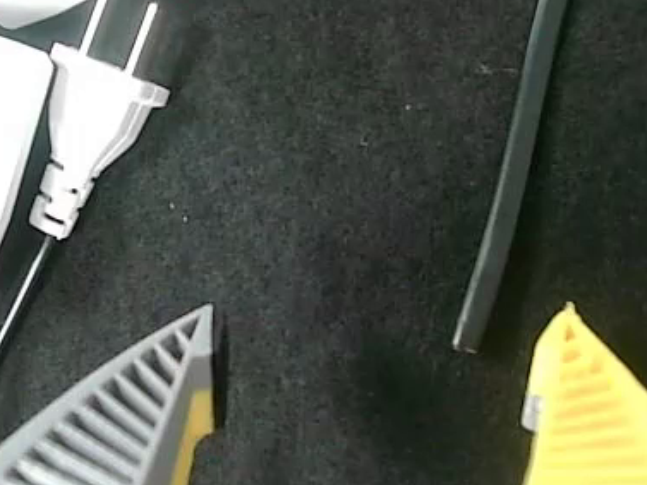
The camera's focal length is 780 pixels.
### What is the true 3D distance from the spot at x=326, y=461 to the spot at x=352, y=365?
18 millimeters

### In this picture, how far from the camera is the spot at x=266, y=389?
153 millimeters

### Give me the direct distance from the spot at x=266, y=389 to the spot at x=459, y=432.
37 millimeters

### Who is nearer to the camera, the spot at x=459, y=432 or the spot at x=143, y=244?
the spot at x=459, y=432

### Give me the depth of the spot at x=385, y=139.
150 millimeters

